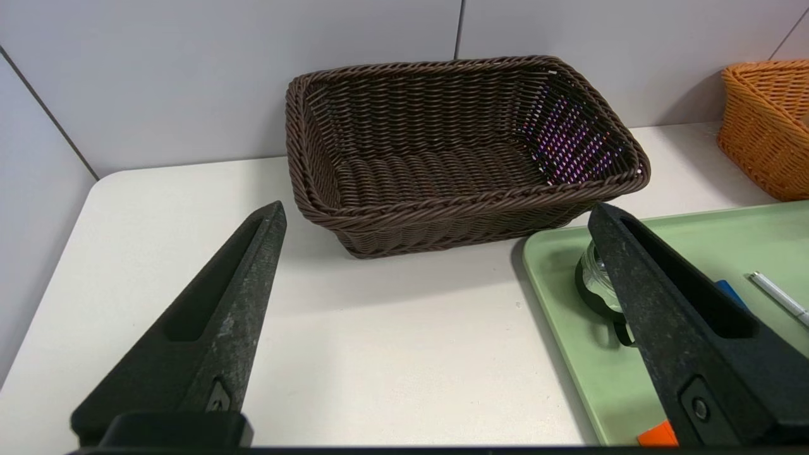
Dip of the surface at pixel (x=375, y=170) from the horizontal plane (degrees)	2 degrees
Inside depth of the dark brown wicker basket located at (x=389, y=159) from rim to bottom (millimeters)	96 mm
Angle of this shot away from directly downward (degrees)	39 degrees
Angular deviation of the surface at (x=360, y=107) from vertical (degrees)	3 degrees
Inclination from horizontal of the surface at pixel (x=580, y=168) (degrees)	76 degrees
